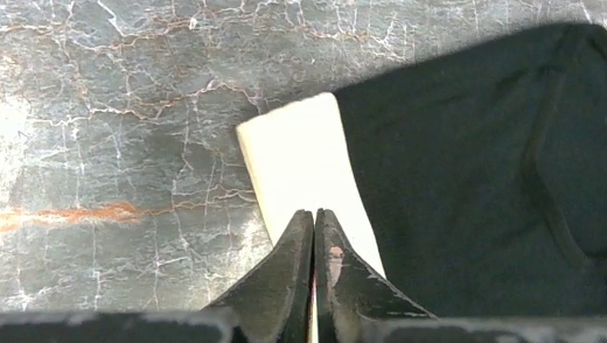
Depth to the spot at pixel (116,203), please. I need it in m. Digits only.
0.162

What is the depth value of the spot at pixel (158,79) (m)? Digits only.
0.161

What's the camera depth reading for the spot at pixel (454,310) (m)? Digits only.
0.217

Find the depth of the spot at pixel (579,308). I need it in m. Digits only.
0.246

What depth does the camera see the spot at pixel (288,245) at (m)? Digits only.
0.114

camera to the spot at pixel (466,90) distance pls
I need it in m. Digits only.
0.202

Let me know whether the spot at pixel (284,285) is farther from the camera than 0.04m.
yes

